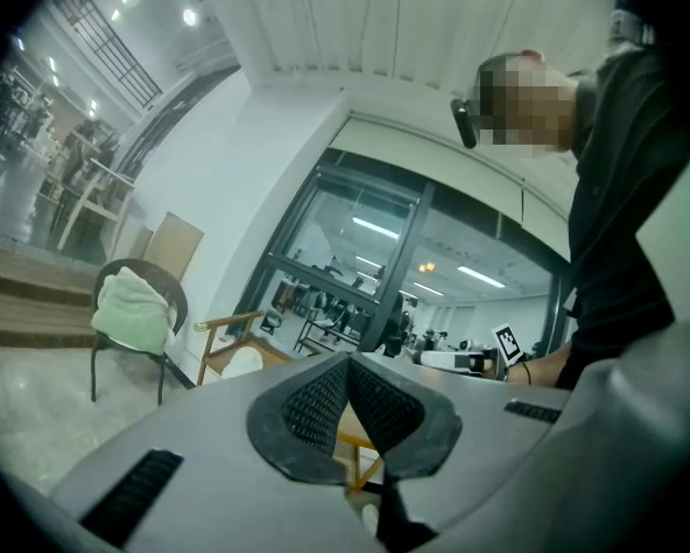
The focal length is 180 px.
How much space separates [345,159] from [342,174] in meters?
0.191

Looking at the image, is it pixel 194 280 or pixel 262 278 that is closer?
pixel 194 280

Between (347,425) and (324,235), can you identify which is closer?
(347,425)

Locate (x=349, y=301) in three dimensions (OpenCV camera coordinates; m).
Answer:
(0.026, 0.158, 1.095)

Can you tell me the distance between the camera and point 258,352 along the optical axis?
0.645 metres

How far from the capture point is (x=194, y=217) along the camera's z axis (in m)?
0.994

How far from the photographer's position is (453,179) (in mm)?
1098

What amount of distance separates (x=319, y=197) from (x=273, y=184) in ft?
1.773

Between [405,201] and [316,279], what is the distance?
836 mm

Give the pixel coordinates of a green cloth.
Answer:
(129, 308)

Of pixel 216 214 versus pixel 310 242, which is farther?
pixel 310 242

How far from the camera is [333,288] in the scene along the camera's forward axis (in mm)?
1111

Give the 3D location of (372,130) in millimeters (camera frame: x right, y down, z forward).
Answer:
(241, -1269, 1235)

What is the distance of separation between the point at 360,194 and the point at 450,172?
73.6 centimetres

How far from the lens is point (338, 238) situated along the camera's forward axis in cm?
134.4

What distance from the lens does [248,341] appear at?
2.289ft

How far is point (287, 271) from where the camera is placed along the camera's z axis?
116.0 centimetres

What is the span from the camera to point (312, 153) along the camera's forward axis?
113.2 cm
